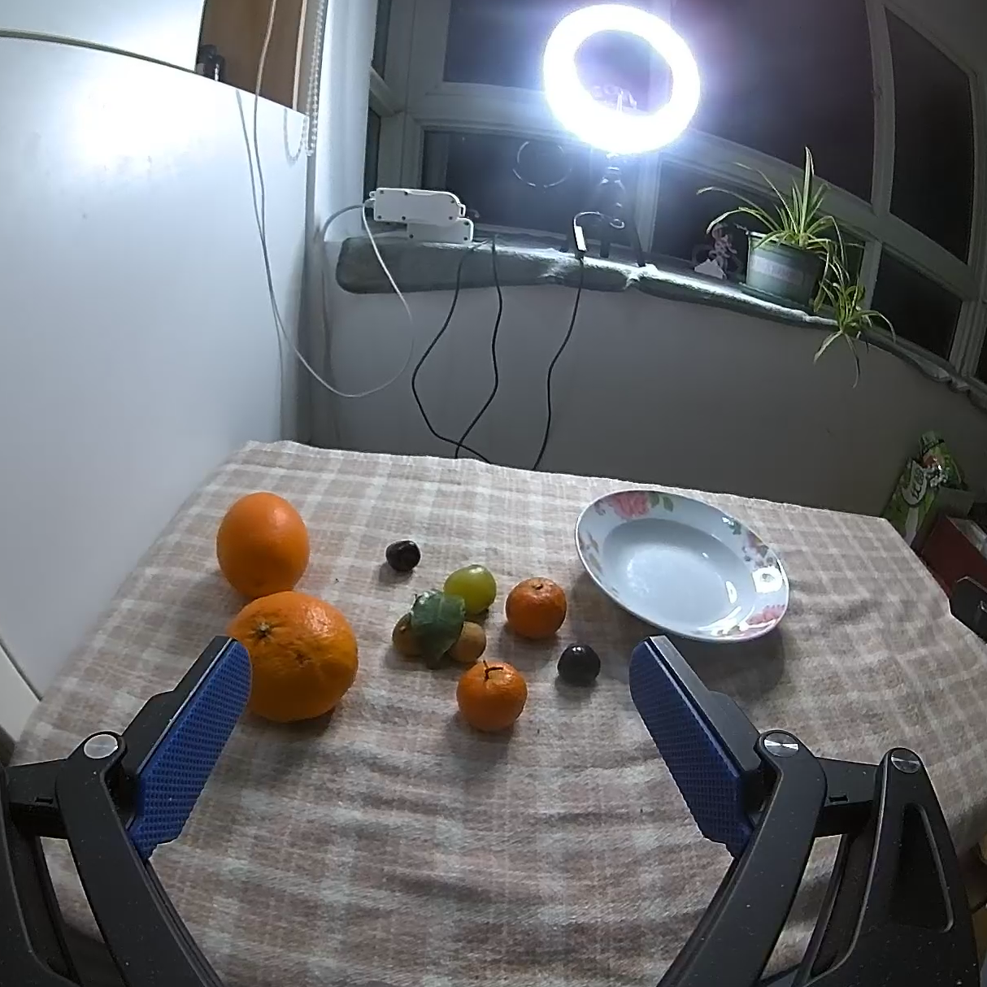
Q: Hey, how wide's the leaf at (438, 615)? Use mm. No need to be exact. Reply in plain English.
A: About 31 millimetres across.
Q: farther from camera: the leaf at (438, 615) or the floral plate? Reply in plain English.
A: The more distant is the floral plate.
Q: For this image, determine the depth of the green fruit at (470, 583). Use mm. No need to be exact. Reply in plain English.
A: Roughly 324 millimetres from the viewpoint.
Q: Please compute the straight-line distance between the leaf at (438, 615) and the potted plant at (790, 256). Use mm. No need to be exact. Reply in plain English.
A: Around 803 millimetres, point to point.
